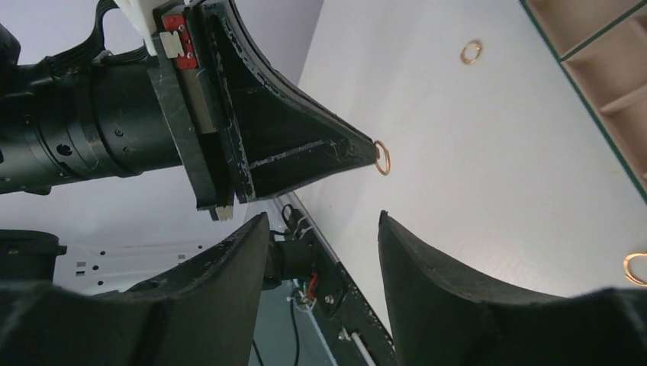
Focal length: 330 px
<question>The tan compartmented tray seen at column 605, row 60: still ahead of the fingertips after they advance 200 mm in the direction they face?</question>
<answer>Nope.</answer>
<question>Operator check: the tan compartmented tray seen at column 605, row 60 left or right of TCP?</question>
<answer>right</answer>
